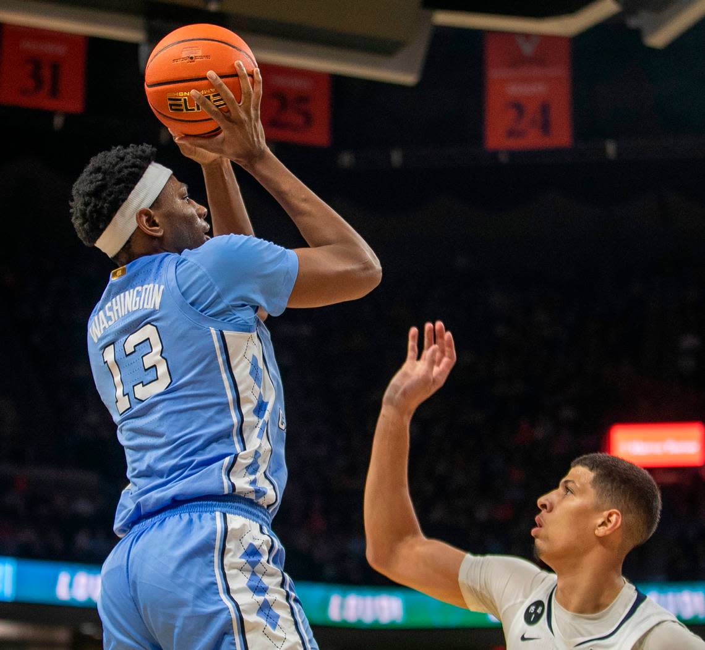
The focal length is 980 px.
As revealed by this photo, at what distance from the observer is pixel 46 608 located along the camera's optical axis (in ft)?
31.4

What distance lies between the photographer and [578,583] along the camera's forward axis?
9.43ft

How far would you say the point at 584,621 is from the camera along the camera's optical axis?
9.25 feet

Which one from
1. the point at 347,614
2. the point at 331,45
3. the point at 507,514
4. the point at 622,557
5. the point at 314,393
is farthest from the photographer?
the point at 314,393

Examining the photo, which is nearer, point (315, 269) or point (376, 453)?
point (315, 269)

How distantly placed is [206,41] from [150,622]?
161 centimetres

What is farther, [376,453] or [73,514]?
[73,514]

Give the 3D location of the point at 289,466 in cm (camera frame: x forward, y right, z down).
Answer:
(1340, -86, 194)

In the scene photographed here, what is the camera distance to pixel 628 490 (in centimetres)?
290

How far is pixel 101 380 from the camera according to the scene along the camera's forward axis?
2.62 meters

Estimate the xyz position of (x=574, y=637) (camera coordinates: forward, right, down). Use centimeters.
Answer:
(280, 63, 89)

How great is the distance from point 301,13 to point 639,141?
7.17m

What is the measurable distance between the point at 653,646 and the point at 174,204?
1735 millimetres

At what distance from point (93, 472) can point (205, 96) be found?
10.1 metres

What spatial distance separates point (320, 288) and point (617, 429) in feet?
34.6

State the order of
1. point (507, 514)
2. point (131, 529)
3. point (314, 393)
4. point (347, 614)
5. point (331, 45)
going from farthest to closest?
1. point (314, 393)
2. point (507, 514)
3. point (347, 614)
4. point (331, 45)
5. point (131, 529)

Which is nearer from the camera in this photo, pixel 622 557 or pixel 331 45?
pixel 622 557

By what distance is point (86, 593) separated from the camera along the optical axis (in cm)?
966

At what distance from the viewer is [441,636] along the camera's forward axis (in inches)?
404

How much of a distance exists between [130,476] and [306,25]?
5339 millimetres

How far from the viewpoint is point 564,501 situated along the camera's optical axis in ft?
9.72

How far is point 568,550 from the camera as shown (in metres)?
2.89

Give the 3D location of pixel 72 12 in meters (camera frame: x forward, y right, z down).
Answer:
(7.06, -2.02, -2.25)
